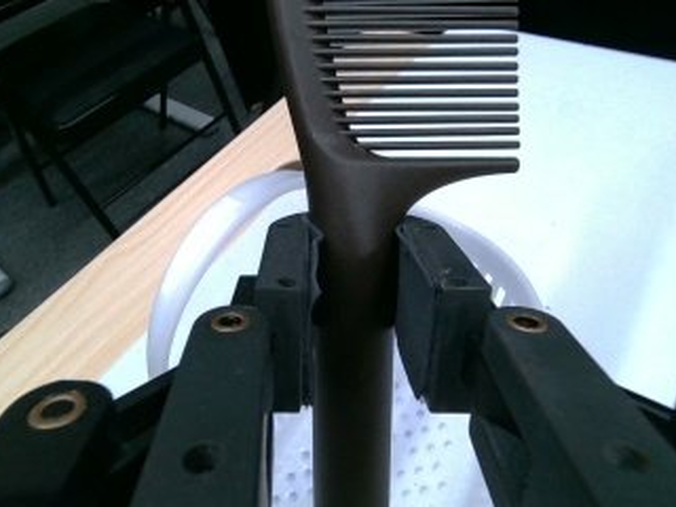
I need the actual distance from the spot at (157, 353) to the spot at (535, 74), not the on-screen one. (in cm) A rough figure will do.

Around 40cm.

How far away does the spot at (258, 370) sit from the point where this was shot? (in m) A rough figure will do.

That's 0.06m.

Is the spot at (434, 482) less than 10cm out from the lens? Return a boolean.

false

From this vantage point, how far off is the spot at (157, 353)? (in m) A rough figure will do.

Around 0.11m.

